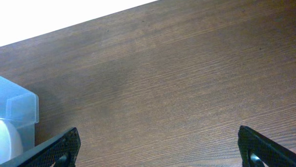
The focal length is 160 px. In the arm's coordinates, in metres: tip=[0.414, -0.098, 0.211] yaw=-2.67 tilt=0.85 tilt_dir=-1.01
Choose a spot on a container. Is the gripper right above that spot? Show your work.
Container: pixel (19, 108)
Going straight down, the gripper lands at: (166, 144)
Offset right in the image ≈ -0.331 m
Offset up in the image ≈ 0.071 m
Image right, in the arm's axes = (cos(yaw), sin(yaw)) = (cos(-2.67), sin(-2.67)) = (-0.891, -0.454)
Image up, in the arm's axes = (-sin(yaw), cos(yaw)) = (0.454, -0.891)
Move = offset right * image right + offset up * image up = -0.331 * (-0.891, -0.454) + 0.071 * (0.454, -0.891) = (0.327, 0.087) m
Target = tip + move = (0.414, -0.098) + (0.327, 0.087) = (0.741, -0.011) m
Distance to move = sqrt(0.327^2 + 0.087^2) = 0.338 m
Lined up (within 0.02 m)? 0.338 >= 0.02, so no
